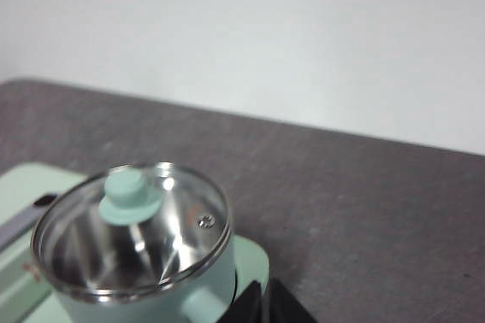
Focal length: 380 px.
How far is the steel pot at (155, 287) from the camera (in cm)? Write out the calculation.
Real size ~ 14.6 cm
Edges: (64, 307), (229, 208)
Size in pixels = sqrt((229 - 64)**2 + (307 - 208)**2) = 192 px
Depth = focal length * real size / size in pixels = 380 * 14.6 / 192 = 28.9 cm
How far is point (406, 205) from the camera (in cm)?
56.2
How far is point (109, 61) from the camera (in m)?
0.859
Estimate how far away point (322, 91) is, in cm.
70.8
